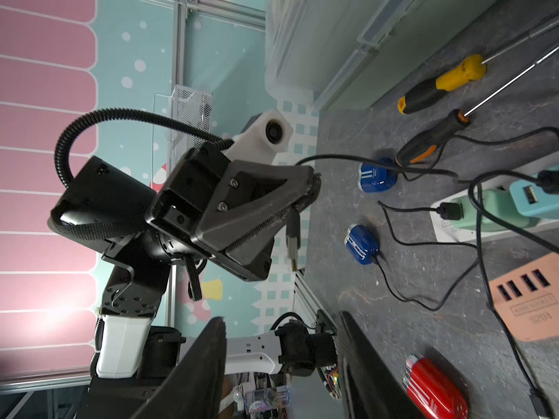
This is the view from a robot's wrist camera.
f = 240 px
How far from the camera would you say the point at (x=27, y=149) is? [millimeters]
about 614 mm
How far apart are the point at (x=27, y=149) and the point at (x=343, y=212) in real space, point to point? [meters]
about 0.837 m
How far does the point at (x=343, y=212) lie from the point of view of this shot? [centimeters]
about 55.5 cm
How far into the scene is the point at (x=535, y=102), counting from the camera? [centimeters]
about 22.0 cm
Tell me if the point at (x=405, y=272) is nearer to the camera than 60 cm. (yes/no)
yes
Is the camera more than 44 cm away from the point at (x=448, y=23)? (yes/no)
no
